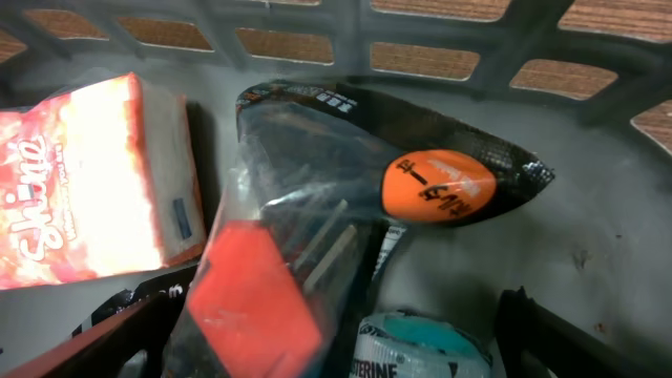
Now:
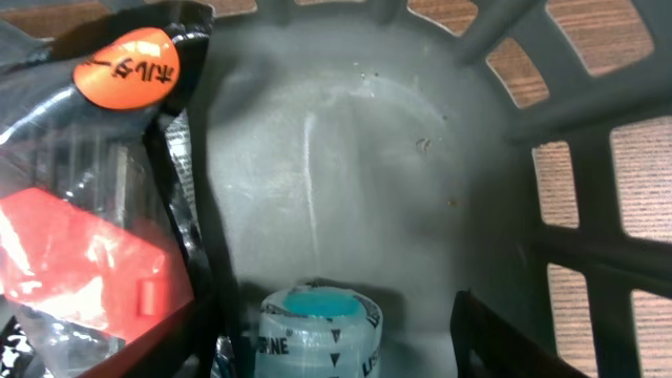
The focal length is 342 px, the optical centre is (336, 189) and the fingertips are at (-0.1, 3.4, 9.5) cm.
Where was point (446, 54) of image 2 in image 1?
[652, 174]
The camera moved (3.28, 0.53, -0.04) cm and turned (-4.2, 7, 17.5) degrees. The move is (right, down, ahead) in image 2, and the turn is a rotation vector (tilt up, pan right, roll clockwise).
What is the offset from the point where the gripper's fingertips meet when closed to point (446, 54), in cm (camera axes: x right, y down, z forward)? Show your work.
Same point in image 1: (652, 174)
Lens distortion: small
With the camera's turn undone = (652, 174) rotated by (4.2, -7, -17.5) degrees = (566, 71)
Shift in x = 566 - 446 = 120 px
Pixels from centre = 566 - 336 = 230 px
Depth = (focal length · move right - pixels from centre · move ahead) / shift = (342 · 3.28 - 230 · (-0.04)) / 120 = (1121.76 - (-9.2)) / 120 = 1130.96 / 120 = 9.4 cm
Right of the camera = (x - centre x) · depth / focal length = (446 - 336) · 9.4 / 342 = 3.0 cm
Down from the camera = (y - centre y) · depth / focal length = (54 - 189) · 9.4 / 342 = -3.7 cm
From the fingertips = (right, down, depth) - fingertips = (3.0, -3.7, 9.4) - (-0.1, 3.4, 9.5) = (3.1, -7.1, -0.1) cm
Would closing now pinch that exact spot? no
